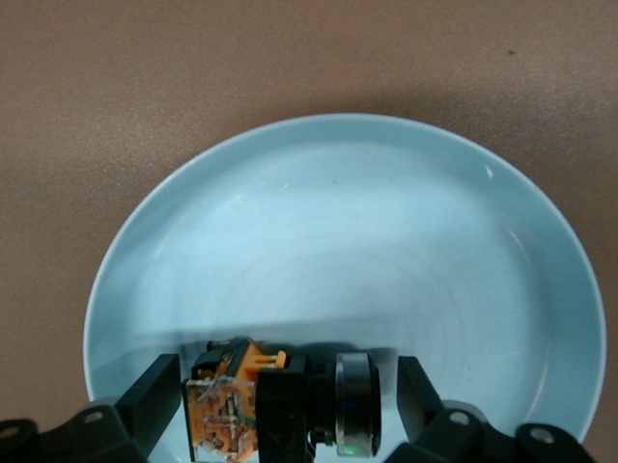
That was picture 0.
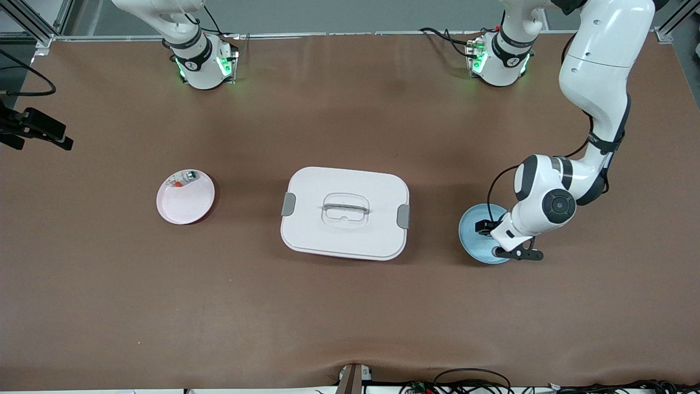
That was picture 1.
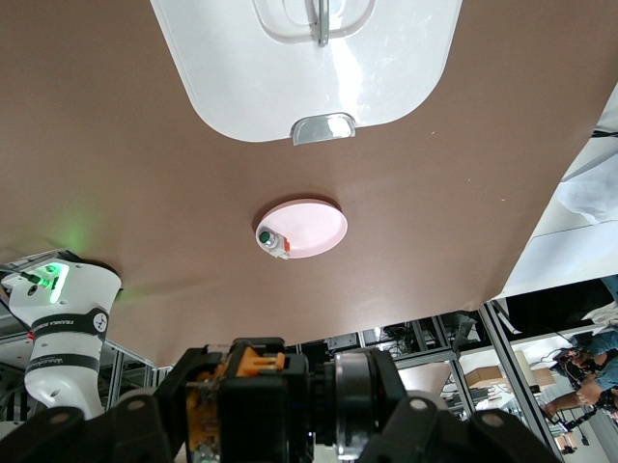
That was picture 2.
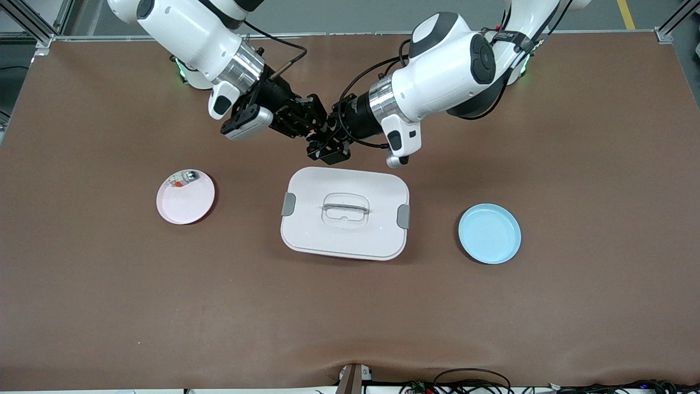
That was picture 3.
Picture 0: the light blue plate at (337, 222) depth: 14 cm
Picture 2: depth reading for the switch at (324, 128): 37 cm
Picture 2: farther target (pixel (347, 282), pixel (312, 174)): pixel (347, 282)
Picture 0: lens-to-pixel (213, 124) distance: 13 cm
